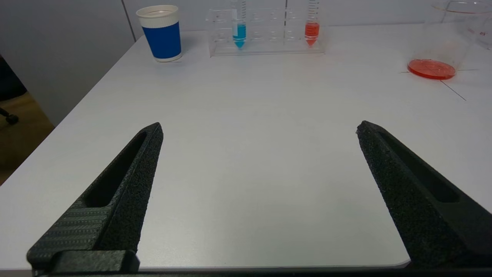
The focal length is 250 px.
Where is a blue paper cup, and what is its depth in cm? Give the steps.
Pixel: (158, 16)
Edges: (145, 35), (179, 32)
Apparent size = √((179 − 145)² + (35 − 32)²) = 34 px
True size ≈ 6.6 cm
Depth = focal length × true size ÷ apparent size = 250 × 6.6 ÷ 34 = 48.5 cm
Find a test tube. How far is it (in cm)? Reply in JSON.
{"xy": [240, 25], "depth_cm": 50.4}
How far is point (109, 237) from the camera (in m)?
0.07
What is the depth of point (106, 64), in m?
0.79
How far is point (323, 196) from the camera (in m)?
0.26
